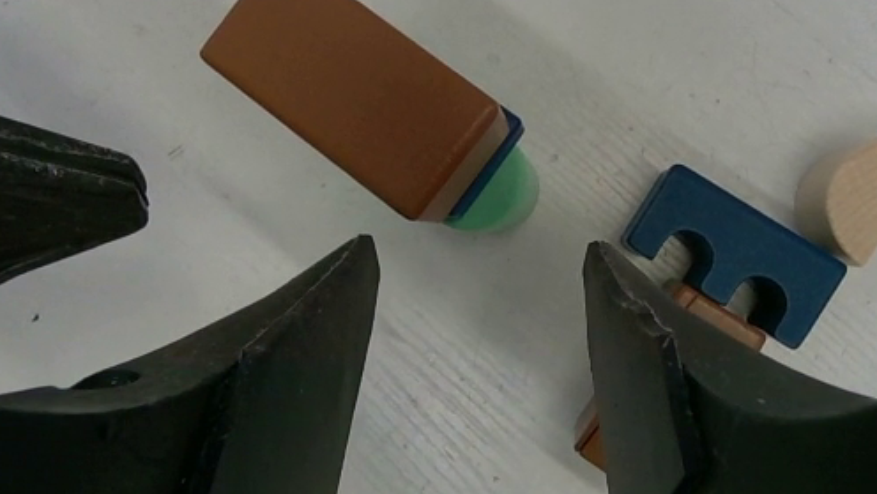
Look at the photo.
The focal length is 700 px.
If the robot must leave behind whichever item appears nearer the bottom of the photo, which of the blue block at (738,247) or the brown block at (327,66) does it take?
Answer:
The brown block
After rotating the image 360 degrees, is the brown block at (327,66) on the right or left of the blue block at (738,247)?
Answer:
Left
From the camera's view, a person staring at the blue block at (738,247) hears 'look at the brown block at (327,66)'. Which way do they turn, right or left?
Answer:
Left
